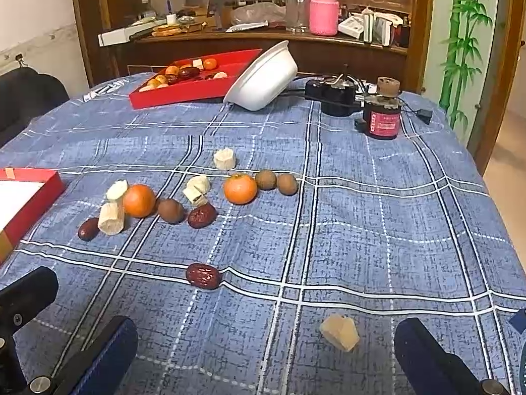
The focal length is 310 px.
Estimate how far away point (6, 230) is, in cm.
25.5
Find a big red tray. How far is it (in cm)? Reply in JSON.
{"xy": [234, 62], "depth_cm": 65.6}
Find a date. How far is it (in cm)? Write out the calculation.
Location: (203, 277)
Edges: (185, 271), (221, 280)
Size in pixels = √((221 − 185)² + (280 − 271)²) = 37 px
Physical size ≈ 2.9 cm
Depth = focal length × physical size ÷ size in pixels = 310 × 2.9 ÷ 37 = 24.3 cm
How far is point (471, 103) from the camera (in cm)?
72.3
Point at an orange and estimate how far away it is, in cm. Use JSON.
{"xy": [138, 199], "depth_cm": 28.5}
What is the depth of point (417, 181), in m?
0.33
